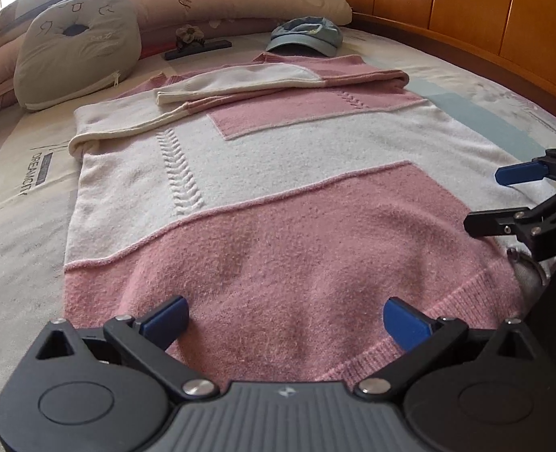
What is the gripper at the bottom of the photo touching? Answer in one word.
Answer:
Fabric
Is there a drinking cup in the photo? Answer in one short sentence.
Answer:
No, there is no drinking cup in the photo.
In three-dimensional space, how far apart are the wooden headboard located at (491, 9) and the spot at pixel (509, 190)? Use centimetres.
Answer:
~69.8 centimetres.
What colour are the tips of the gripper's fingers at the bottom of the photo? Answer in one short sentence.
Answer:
The tips of the gripper's fingers are blue.
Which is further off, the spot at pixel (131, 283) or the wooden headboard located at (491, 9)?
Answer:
The wooden headboard located at (491, 9).
